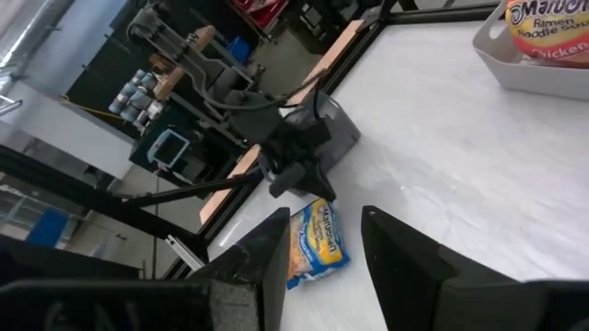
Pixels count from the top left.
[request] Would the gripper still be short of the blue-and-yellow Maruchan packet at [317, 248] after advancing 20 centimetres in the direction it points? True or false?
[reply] True
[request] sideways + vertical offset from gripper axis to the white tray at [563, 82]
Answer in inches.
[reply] 10.9 inches right / 1.2 inches up
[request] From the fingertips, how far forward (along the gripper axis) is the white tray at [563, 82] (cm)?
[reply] Approximately 23.4 centimetres
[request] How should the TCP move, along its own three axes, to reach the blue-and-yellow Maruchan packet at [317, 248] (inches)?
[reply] 0.9 inches right / 8.3 inches down / 10.7 inches forward
